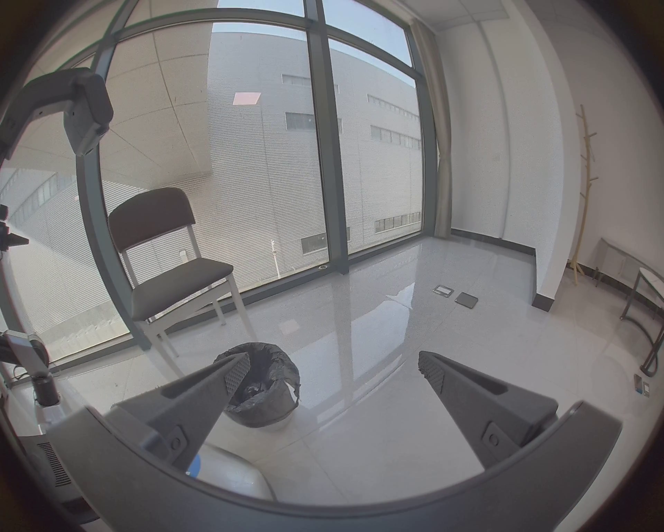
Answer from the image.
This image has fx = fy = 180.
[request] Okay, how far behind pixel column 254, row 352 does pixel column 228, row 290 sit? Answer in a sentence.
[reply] The distance from the camera to pixel column 228, row 290 minus the distance to pixel column 254, row 352 comes out to 107 millimetres.
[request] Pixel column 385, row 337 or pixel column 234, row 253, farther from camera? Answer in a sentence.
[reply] Comparing pixel column 385, row 337 with pixel column 234, row 253, the object at greater depth is pixel column 234, row 253.
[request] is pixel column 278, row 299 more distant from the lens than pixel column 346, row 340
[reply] yes
